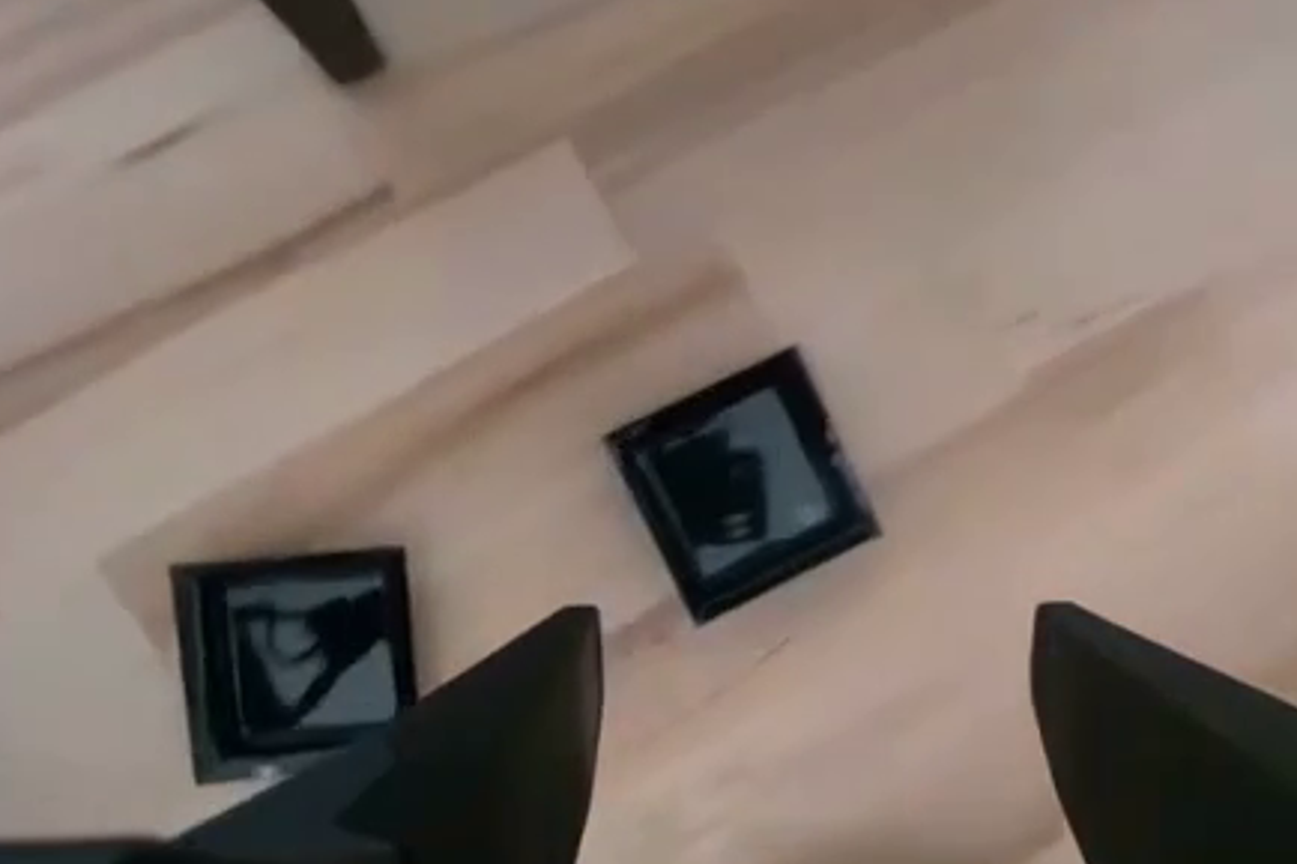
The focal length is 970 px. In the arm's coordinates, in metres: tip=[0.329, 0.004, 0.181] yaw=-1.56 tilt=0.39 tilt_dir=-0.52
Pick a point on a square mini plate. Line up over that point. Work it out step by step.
Square mini plate: at (733, 464)
Spot straight below the gripper: (652, 542)
Gap right in the picture ~ 0.023 m
Gap up in the picture ~ 0.022 m
Picture right, in the arm's axes = (cos(yaw), sin(yaw)) = (cos(-1.56), sin(-1.56)) = (0.011, -1.000)
Picture up, in the arm's axes = (-sin(yaw), cos(yaw)) = (1.000, 0.011)
Move = gap right * picture right + gap up * picture up = 0.023 * (0.011, -1.000) + 0.022 * (1.000, 0.011) = (0.022, -0.023) m
New position = tip + move = (0.329, 0.004) + (0.022, -0.023) = (0.351, -0.019) m
Length of the move = sqrt(0.022**2 + (-0.023)**2) = 0.032 m
Lined up to begin with (within 0.02 m)? 0.032 >= 0.02, so no
